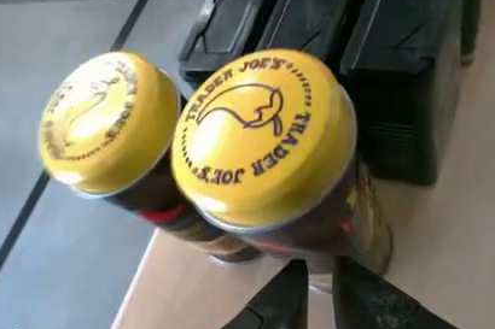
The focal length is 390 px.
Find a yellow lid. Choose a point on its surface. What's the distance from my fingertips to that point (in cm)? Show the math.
Where the fingertips would meet: at (321, 274), depth: about 11.0 cm
Yellow lid: at (109, 117), depth: about 12.0 cm
Forward = object depth - fingertip depth = 12.0 - 11.0 = 1.0 cm
Right of the fingertips: about -6.4 cm
Down from the fingertips: about -4.7 cm
Straight-line distance = sqrt(forward^2 + right^2 + down^2) = sqrt(1.0^2 + (-6.4)^2 + (-4.7)^2) = 8.0 cm
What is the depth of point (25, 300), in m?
1.40
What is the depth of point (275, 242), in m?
0.11
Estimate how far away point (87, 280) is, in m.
1.35
